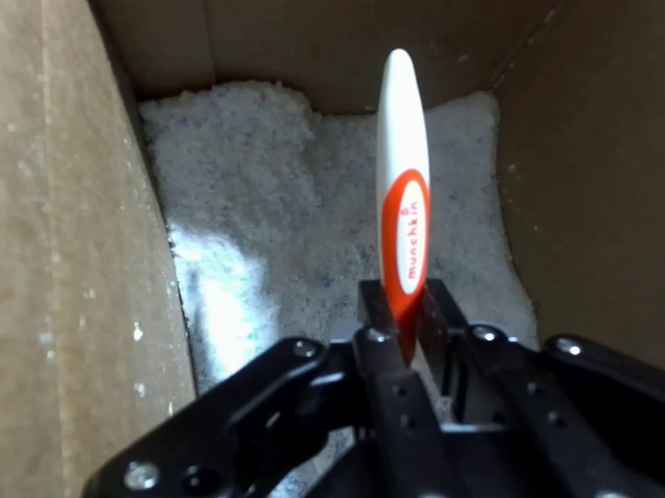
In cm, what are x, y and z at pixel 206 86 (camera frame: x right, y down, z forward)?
(-4.5, -5.8, 18.0)

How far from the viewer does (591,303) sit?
189mm

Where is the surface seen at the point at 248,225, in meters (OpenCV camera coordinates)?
(-0.037, -0.011, 0.224)

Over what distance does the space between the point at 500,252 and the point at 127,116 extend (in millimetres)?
169

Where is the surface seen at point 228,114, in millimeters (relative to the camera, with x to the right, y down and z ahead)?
(-38, -50, 186)

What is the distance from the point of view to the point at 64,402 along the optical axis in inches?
3.07

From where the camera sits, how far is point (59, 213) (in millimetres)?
88

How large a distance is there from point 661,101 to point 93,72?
15.1cm

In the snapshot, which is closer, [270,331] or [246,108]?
[246,108]

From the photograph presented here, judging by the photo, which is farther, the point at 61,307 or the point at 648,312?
the point at 648,312

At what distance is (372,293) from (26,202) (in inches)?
4.04

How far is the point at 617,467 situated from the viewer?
7.8 centimetres

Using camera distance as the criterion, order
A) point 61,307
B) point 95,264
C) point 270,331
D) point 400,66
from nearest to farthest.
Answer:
1. point 61,307
2. point 95,264
3. point 400,66
4. point 270,331

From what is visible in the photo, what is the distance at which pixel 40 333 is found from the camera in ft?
0.240

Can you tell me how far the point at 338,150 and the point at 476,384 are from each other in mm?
139

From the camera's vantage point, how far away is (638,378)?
0.110 metres

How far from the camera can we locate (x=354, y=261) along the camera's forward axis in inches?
10.09

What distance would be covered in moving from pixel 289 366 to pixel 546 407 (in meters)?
0.052

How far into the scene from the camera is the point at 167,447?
88mm

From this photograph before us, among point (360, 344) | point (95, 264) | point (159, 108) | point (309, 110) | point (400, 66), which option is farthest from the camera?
point (309, 110)

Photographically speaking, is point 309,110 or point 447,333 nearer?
point 447,333

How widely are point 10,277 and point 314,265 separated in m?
0.189

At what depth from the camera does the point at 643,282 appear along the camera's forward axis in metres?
0.163
